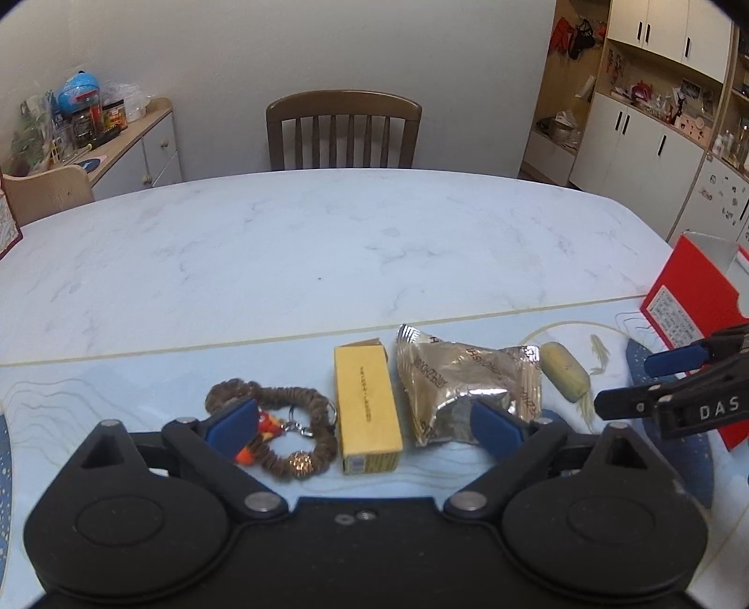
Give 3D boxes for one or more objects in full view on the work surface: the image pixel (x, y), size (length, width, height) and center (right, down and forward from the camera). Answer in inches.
1. yellow box: [370, 439]; [2.8, 1.2, 1.3]; [-0.3, 2.4, 7.7] in

